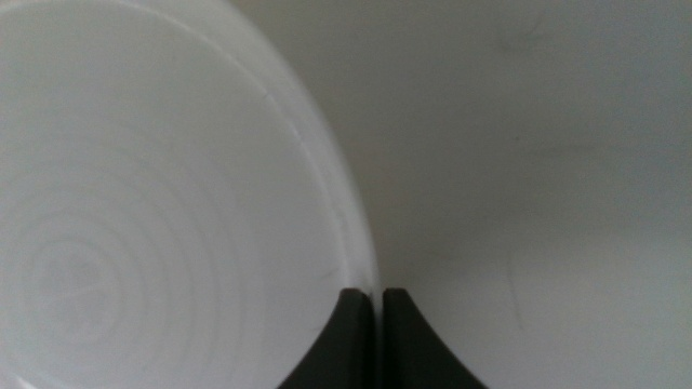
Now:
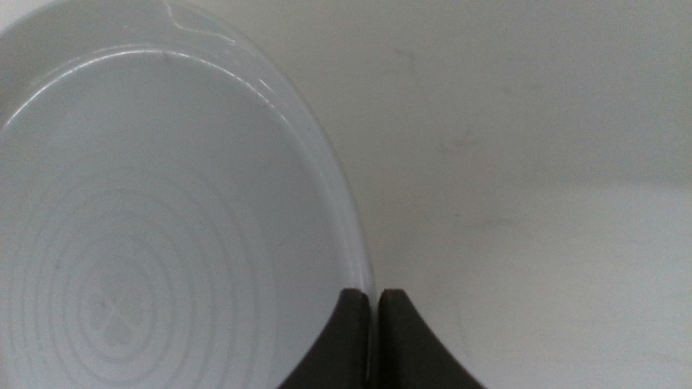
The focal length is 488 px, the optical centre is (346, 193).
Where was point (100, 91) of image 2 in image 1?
out of view
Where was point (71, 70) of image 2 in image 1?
out of view
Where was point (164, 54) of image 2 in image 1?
out of view
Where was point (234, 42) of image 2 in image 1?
out of view
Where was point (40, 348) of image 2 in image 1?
out of view
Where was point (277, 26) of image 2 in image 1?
out of view
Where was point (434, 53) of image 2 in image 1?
out of view
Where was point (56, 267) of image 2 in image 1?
out of view
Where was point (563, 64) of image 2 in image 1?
out of view
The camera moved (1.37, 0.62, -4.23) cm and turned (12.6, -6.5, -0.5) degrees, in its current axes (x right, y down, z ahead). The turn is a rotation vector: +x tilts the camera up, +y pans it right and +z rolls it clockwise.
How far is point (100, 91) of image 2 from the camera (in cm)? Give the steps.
Match in image 1: out of view, so can't triangulate
Depth by eye ≈ 21.0 cm
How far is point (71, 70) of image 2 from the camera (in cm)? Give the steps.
Match in image 1: out of view, so can't triangulate
Depth by eye ≈ 21.8 cm
